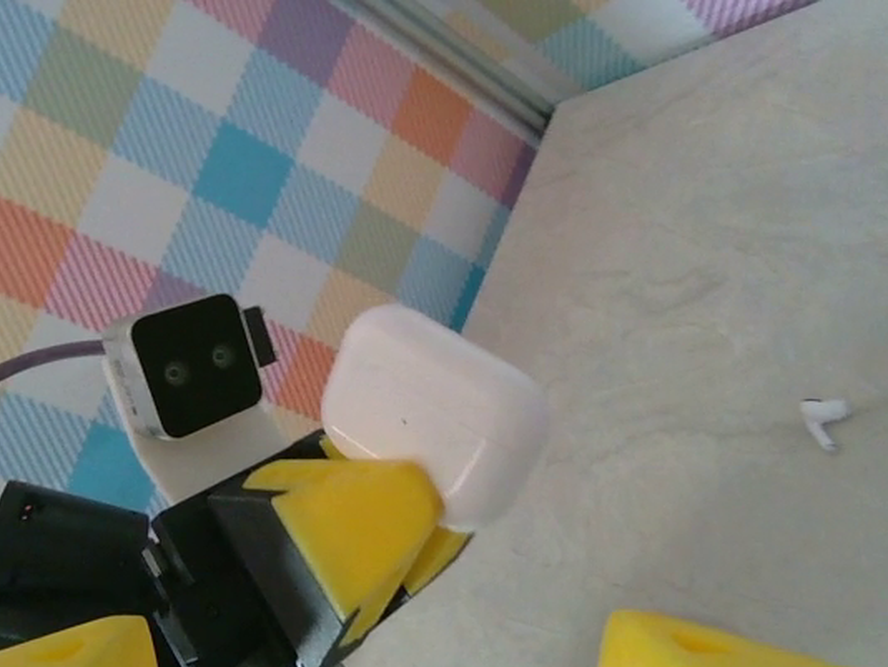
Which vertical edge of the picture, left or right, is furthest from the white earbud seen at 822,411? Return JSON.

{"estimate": "left"}

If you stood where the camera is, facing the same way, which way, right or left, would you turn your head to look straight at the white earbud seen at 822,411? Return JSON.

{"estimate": "right"}

